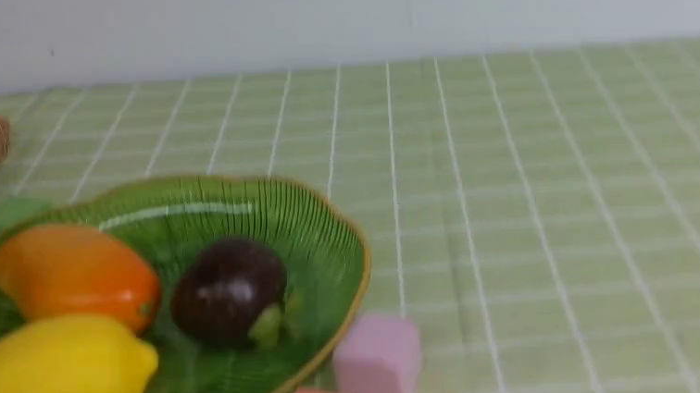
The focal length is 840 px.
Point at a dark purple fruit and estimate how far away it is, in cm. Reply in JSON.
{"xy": [229, 294], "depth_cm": 44.8}
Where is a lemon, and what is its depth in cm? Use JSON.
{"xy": [56, 382], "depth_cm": 38.5}
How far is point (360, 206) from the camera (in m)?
0.62
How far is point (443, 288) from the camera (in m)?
0.53
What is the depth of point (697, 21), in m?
0.89
